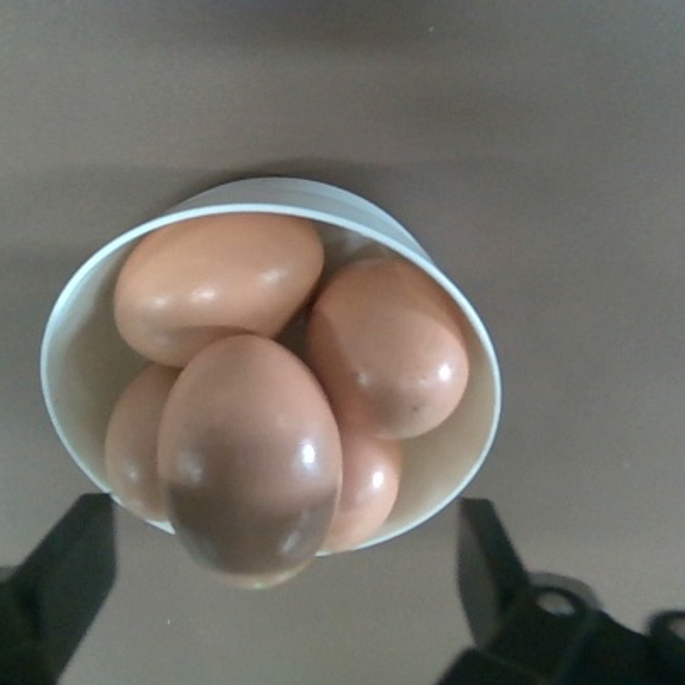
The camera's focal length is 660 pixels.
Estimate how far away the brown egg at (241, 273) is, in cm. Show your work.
True size ≈ 5.8 cm
Endpoints: (113, 315), (323, 248)
Size in the image = sqrt((323 - 113)^2 + (315 - 248)^2) = 220 px
Depth = focal length * true size / size in the image = 660 * 5.8 / 220 = 17.4 cm
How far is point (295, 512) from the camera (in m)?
0.149
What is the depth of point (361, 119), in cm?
17.9
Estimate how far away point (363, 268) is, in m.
0.174
